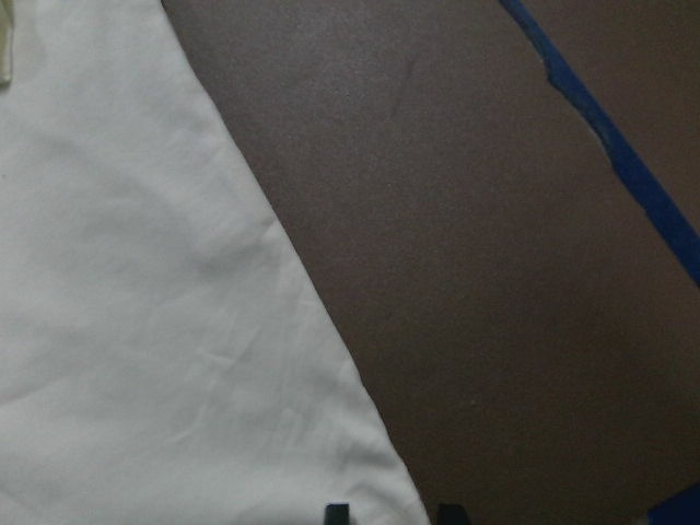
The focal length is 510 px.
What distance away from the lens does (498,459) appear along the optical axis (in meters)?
0.159

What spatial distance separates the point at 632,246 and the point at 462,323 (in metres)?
0.063

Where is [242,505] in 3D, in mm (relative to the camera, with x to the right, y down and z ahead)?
(-35, 78, 160)

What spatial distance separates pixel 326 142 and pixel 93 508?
0.150 meters

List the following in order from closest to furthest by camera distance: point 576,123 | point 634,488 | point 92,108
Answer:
point 634,488 < point 576,123 < point 92,108

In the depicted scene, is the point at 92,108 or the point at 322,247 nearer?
the point at 322,247

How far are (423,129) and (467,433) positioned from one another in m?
0.108

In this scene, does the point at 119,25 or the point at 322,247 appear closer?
the point at 322,247

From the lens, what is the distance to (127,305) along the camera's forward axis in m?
0.184

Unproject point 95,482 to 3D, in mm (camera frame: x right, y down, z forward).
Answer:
(-86, 75, 169)

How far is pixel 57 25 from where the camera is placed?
218mm

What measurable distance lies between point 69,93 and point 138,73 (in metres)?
0.031

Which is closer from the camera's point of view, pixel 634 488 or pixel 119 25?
pixel 634 488

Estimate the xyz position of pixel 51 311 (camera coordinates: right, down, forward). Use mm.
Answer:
(-111, 19, 187)

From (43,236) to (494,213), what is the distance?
0.171 meters

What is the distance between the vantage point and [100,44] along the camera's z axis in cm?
21.2

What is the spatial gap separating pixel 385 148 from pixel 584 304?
0.290ft

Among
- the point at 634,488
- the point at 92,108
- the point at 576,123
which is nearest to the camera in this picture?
the point at 634,488

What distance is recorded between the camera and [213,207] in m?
0.185

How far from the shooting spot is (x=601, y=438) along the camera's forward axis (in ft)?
0.516

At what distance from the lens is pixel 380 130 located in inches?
7.53

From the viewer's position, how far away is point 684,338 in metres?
0.161

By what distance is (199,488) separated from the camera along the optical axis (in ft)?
0.537
